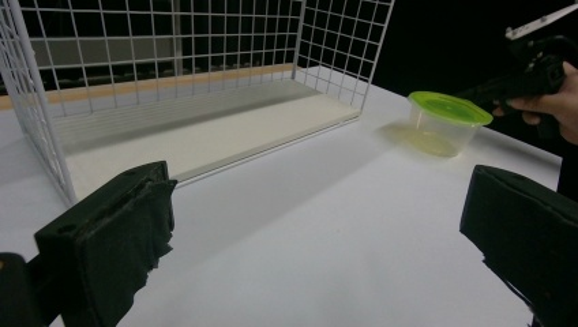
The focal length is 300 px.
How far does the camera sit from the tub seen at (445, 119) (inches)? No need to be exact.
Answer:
15
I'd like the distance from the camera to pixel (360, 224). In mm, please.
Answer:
269
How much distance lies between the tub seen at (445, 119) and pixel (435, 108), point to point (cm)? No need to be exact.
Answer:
3
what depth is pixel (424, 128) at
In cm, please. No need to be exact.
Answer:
41
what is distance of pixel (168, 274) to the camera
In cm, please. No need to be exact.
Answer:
20
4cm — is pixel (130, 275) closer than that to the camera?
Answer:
no
